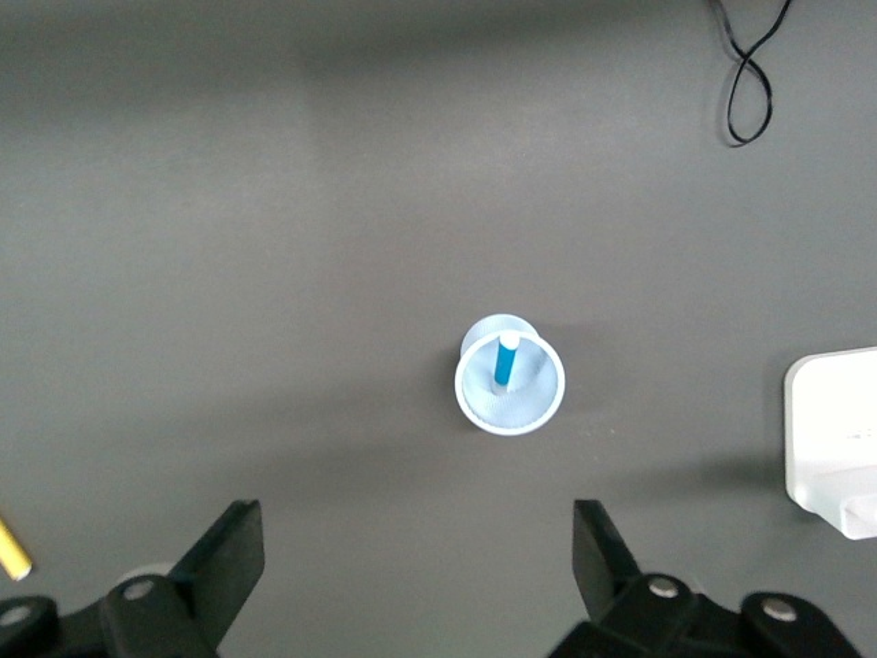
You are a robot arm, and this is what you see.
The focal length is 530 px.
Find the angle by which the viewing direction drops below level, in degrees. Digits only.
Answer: 79
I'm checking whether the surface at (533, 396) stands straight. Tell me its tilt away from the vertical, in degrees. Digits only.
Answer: 4
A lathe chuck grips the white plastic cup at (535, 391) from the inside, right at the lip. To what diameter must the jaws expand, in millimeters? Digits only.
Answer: 85
